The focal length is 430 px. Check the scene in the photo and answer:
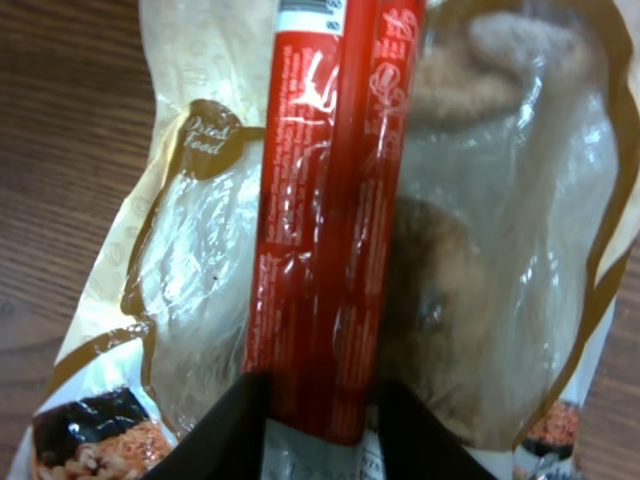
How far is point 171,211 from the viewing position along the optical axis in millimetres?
123

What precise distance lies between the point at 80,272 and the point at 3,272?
0.114ft

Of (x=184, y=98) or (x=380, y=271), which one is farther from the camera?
(x=184, y=98)

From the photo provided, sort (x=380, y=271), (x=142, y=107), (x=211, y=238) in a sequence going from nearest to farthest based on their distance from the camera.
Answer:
(x=380, y=271), (x=211, y=238), (x=142, y=107)

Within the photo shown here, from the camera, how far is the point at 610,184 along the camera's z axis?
0.318ft

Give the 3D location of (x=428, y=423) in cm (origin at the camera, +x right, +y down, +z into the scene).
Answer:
(1.7, 2.9, 6.9)

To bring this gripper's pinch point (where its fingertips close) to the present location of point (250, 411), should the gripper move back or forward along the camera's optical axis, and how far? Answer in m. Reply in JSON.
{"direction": "back", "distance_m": 0.017}

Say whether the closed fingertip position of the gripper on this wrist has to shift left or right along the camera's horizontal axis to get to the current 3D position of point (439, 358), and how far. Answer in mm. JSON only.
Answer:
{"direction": "right", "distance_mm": 26}

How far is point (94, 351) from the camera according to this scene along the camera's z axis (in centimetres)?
12.3

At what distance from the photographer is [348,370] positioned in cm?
9.2

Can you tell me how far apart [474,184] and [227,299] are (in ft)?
0.230

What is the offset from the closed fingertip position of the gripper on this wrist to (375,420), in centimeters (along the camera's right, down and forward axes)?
(1.1, 0.6, 0.2)

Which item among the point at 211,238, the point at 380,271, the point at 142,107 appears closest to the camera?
the point at 380,271

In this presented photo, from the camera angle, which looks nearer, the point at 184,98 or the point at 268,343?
the point at 268,343

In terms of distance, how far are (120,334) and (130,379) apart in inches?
0.51

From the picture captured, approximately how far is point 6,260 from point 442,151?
158 millimetres

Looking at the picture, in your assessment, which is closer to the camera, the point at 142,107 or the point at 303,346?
the point at 303,346

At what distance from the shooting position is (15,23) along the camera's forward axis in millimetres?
150

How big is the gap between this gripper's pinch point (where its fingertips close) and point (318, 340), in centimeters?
1.3

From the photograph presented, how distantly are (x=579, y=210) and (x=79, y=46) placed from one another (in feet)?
0.519

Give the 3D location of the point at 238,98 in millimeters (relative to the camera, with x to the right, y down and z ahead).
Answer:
(-22, -37, 114)

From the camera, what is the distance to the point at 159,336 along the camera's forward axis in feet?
0.400

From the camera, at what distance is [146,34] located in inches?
4.91

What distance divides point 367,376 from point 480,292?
0.106 feet

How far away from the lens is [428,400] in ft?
0.326

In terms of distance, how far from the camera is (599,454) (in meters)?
0.114

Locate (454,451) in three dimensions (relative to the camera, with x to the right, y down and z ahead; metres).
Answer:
(0.019, 0.030, 0.061)
